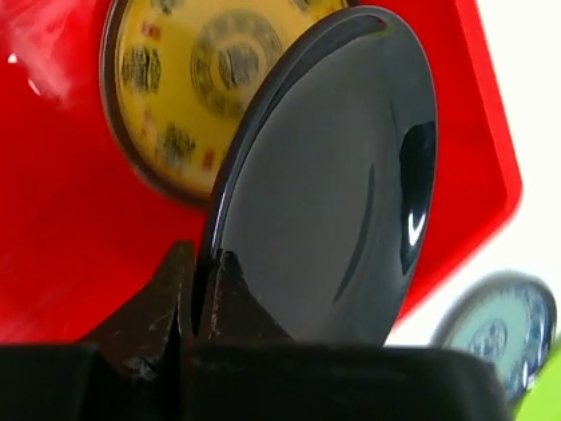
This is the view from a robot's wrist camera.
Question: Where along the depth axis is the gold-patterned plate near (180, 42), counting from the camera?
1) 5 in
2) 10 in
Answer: 2

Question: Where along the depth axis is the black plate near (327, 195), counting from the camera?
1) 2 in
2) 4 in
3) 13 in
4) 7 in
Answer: 4

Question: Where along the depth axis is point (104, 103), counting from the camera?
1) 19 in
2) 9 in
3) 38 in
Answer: 2

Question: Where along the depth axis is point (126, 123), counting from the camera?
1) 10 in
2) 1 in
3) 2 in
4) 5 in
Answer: 1

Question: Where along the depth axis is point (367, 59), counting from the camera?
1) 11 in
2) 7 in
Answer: 2

